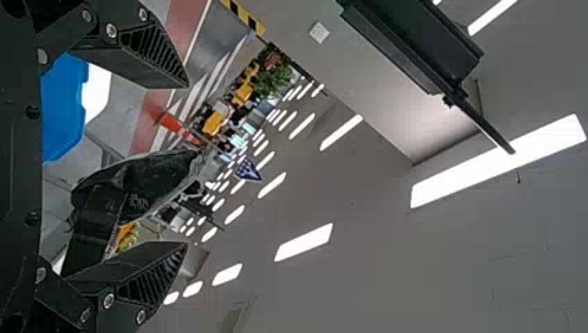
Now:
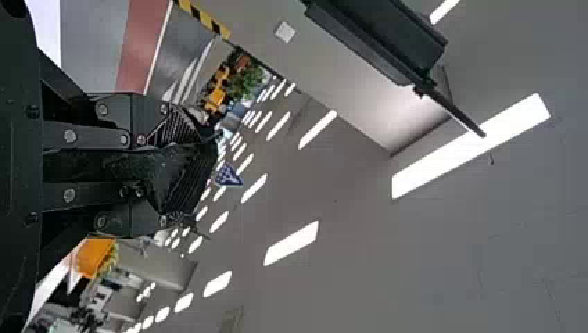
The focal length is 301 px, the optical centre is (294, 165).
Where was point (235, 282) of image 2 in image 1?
[244, 275]
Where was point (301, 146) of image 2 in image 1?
[323, 147]
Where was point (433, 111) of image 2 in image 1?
[461, 123]
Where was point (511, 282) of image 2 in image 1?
[527, 304]
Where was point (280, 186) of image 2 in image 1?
[299, 186]
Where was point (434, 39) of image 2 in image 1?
[470, 50]
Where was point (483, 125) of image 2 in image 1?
[513, 142]
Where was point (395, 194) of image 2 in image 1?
[414, 204]
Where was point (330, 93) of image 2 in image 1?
[357, 97]
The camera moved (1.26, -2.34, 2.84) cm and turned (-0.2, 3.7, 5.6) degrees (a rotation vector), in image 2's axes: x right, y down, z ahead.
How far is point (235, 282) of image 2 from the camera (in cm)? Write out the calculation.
In image 1: (244, 275)
Lens distortion: small
Corrected for the turn = (244, 275) rotated by (0.2, -3.7, -5.6) degrees = (235, 280)
Parallax in y = 280 - 282 = -2 px, too small to triangulate
Estimated depth ≈ 473.8 cm
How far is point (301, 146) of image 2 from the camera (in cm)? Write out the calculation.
In image 1: (323, 147)
Lens distortion: small
Corrected for the turn = (323, 147) rotated by (0.2, -3.7, -5.6) degrees = (302, 144)
Parallax in y = 144 - 146 = -2 px, too small to triangulate
Estimated depth ≈ 570.9 cm
